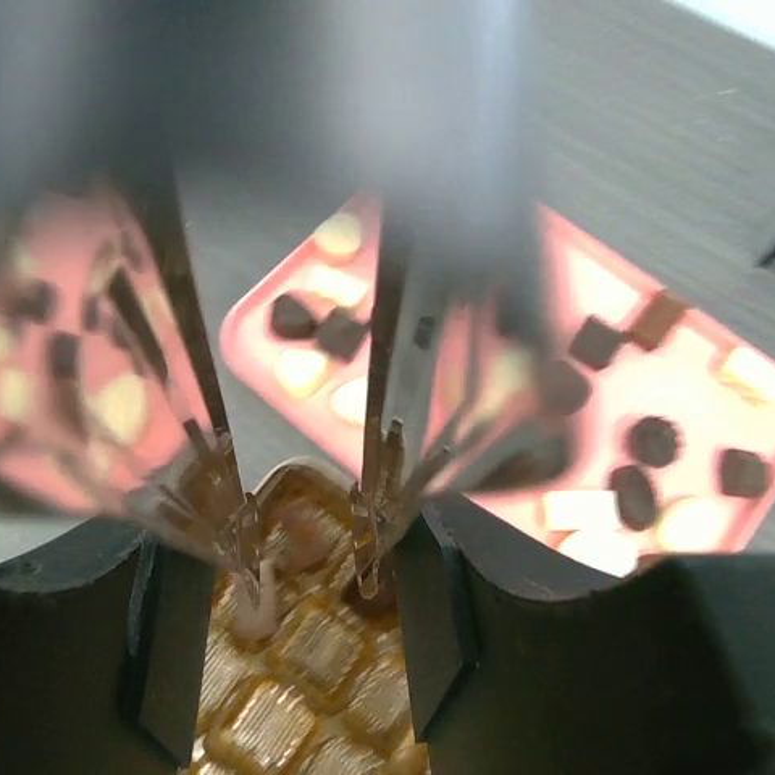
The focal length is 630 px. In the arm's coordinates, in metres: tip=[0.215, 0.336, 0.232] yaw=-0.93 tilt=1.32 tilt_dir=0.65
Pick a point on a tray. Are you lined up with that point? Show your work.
Tray: at (672, 383)
Spot straight below the gripper: (323, 585)
Offset right in the picture ≈ 0.211 m
Offset up in the picture ≈ 0.121 m
Picture right, in the arm's axes = (cos(yaw), sin(yaw)) = (cos(-0.93), sin(-0.93)) = (0.598, -0.802)
Picture up, in the arm's axes = (-sin(yaw), cos(yaw)) = (0.802, 0.598)
Move = offset right × picture right + offset up × picture up = 0.211 × (0.598, -0.802) + 0.121 × (0.802, 0.598) = (0.223, -0.097) m
Goal = tip + move = (0.215, 0.336) + (0.223, -0.097) = (0.438, 0.239) m
Distance to move = √(0.223² + (-0.097)²) = 0.243 m
Lined up (within 0.02 m)? 0.243 ≥ 0.02, so no
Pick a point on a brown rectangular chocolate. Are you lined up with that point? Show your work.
Brown rectangular chocolate: at (664, 310)
Spot straight below the gripper: (323, 585)
Offset right in the picture ≈ 0.212 m
Offset up in the picture ≈ 0.167 m
Picture right, in the arm's axes = (cos(yaw), sin(yaw)) = (cos(-0.93), sin(-0.93)) = (0.598, -0.802)
Picture up, in the arm's axes = (-sin(yaw), cos(yaw)) = (0.802, 0.598)
Move = offset right × picture right + offset up × picture up = 0.212 × (0.598, -0.802) + 0.167 × (0.802, 0.598) = (0.261, -0.070) m
Goal = tip + move = (0.215, 0.336) + (0.261, -0.070) = (0.476, 0.266) m
Distance to move = √(0.261² + (-0.070)²) = 0.270 m
Lined up (within 0.02 m)? 0.270 ≥ 0.02, so no
